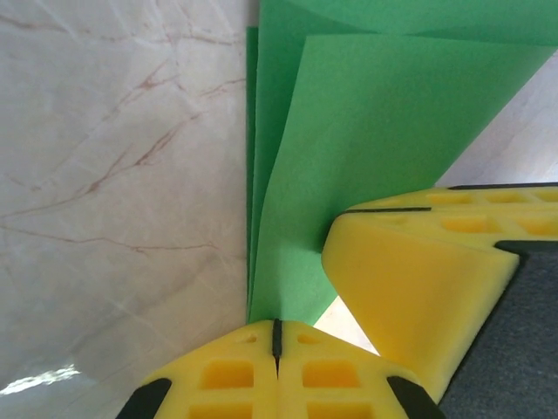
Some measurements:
depth from camera for the surface at (244, 166)
Measure in inches.
Roughly 2.7 inches
Estimate the camera's range to the surface at (423, 179). Measure in inches.
Roughly 3.8 inches
Please tell me the depth of the surface at (333, 49) as seen from the camera. Measure in inches.
Roughly 2.6 inches
Please tell me whether the surface at (304, 312) or the surface at (334, 111) is farther from the camera.
The surface at (304, 312)
How much distance separates the camera from the surface at (275, 297) in inches?
Roughly 3.4 inches
What's the z-distance of the surface at (187, 232) from the camera in inches?
Roughly 2.6 inches
Please determine how far apart the surface at (333, 49) and the surface at (423, 179) are. Measure in inches.
Roughly 1.9 inches
